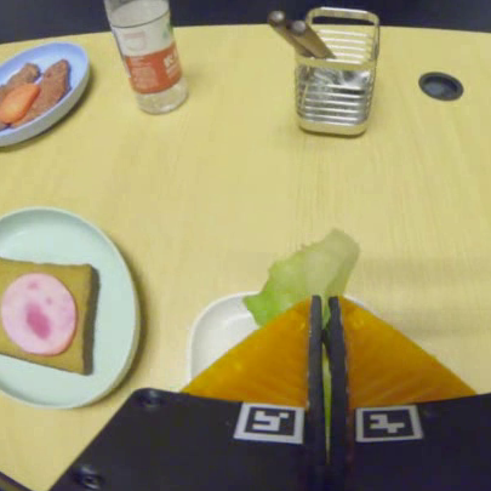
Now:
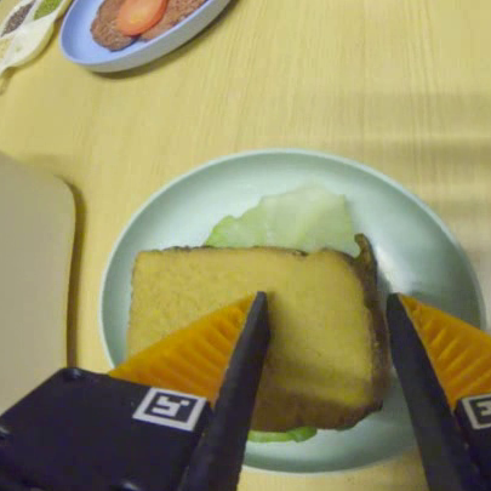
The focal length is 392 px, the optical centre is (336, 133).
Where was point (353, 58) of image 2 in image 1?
[123, 164]
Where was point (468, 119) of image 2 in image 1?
[176, 212]
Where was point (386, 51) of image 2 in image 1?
[144, 161]
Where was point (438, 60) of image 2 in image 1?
[174, 170]
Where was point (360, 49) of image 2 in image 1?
[130, 158]
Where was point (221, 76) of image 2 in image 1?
[48, 164]
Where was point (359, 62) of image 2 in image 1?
[126, 167]
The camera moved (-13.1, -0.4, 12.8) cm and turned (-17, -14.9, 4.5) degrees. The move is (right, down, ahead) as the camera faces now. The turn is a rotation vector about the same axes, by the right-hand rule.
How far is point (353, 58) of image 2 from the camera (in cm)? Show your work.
Match in image 1: (123, 164)
Lens distortion: too large to triangulate
Depth by eye ≈ 26.9 cm
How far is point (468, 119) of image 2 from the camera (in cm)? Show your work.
Match in image 1: (176, 212)
Lens distortion: too large to triangulate
Depth by eye ≈ 22.9 cm
